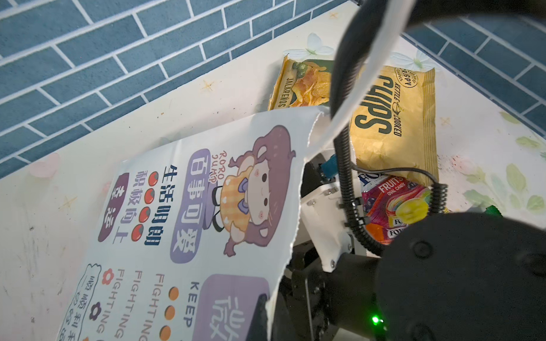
<question>please estimate depth for point 320,79
Answer in centimeters.</question>
<answer>Maybe 35.2cm.</answer>
<question>For this image, is point 296,95 less than 60cm away from the camera? Return a boolean.</question>
<answer>true</answer>
<question>What's the z-distance of point 185,78 from the camera (centimeters)?</question>
<answer>Depth: 46.4cm.</answer>
<question>quick check: point 236,135 or point 263,242 closer to cam?</question>
<answer>Looks like point 263,242.</answer>
<question>which one closer to camera, point 219,303 or point 464,165?</question>
<answer>The closer one is point 219,303.</answer>
